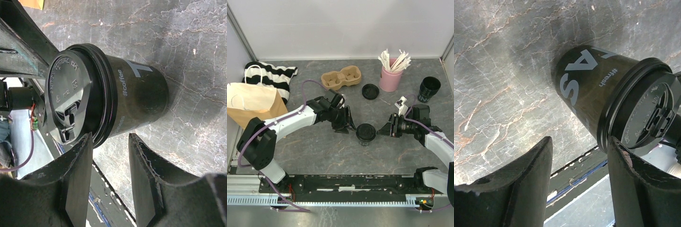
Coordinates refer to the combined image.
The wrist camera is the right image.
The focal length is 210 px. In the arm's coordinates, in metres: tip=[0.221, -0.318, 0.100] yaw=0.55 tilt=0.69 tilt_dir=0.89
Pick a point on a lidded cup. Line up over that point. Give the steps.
Lidded cup: pixel (590, 90)
Spot straight below the gripper: (523, 88)
Gap right in the picture: about 0.030 m
Gap up in the picture: about 0.019 m
Picture right, in the arm's axes = (cos(yaw), sin(yaw)) = (cos(0.55), sin(0.55)) = (0.853, 0.523)
Picture up, in the arm's axes = (-sin(yaw), cos(yaw)) = (-0.523, 0.853)
Move = gap right * picture right + gap up * picture up = 0.030 * (0.853, 0.523) + 0.019 * (-0.523, 0.853) = (0.016, 0.032) m
New position = tip + move = (0.221, -0.318) + (0.016, 0.032) = (0.237, -0.286) m
Distance to move = sqrt(0.016^2 + 0.032^2) = 0.036 m
Lined up before moving (within 0.02 m)? 0.036 >= 0.02, so no
